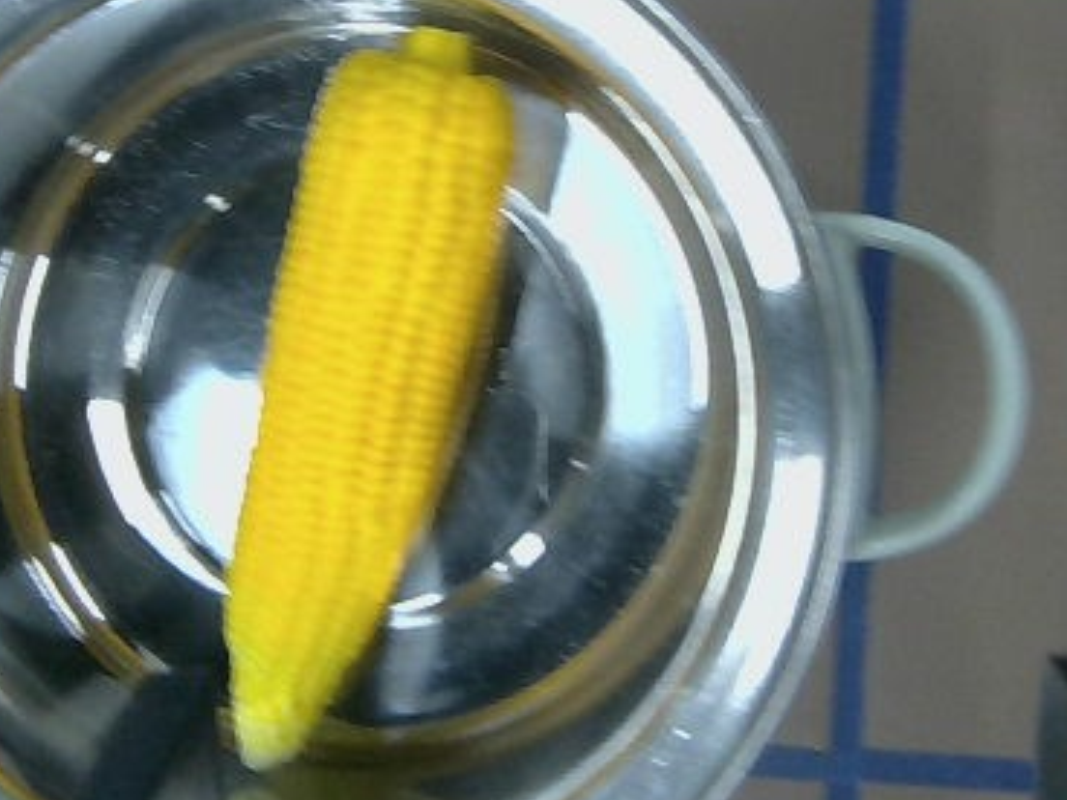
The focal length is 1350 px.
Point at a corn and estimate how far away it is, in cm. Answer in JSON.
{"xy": [372, 384], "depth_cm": 30.8}
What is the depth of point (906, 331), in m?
0.394
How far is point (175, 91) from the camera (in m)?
0.335
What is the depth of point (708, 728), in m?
0.269
